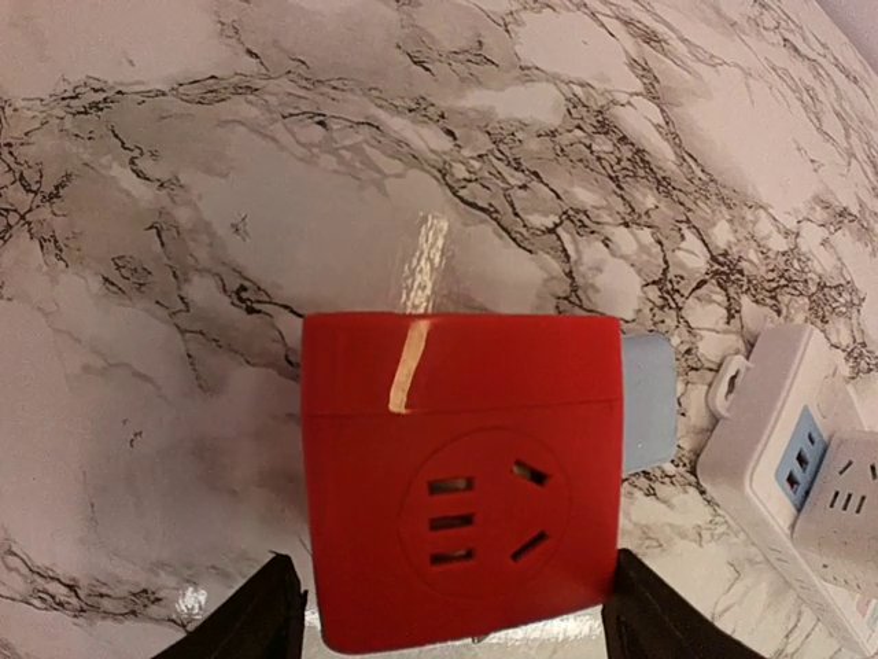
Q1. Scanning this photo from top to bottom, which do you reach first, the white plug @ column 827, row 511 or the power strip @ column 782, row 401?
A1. The power strip.

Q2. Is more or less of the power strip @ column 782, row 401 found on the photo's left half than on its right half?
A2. Less.

